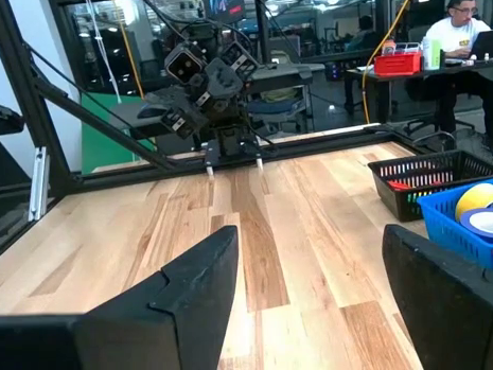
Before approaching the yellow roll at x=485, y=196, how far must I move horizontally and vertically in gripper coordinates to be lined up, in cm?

Right 21.2 cm, down 9.3 cm

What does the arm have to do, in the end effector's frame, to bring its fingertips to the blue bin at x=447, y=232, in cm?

Right 16.0 cm, down 11.9 cm, forward 21.8 cm

